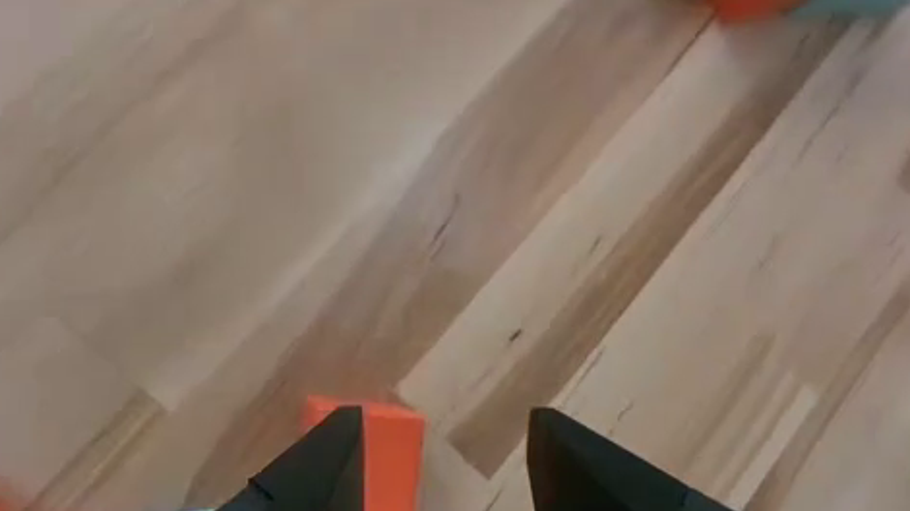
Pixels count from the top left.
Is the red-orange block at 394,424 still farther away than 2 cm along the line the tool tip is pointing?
yes
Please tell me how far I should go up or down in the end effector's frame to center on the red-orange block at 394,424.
down by 2.6 cm
